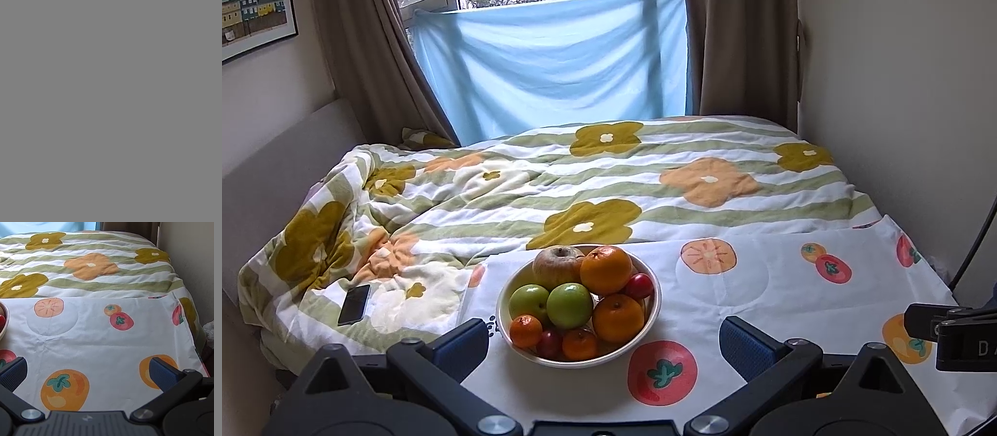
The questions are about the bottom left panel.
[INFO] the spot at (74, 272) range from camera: 0.935m.
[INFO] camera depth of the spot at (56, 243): 1.148m.
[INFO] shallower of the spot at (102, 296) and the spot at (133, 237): The spot at (102, 296).
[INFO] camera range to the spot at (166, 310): 0.518m.
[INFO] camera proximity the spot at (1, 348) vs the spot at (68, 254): The spot at (1, 348).
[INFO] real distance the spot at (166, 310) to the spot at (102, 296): 0.379m.
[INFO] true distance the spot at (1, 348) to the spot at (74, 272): 0.646m.
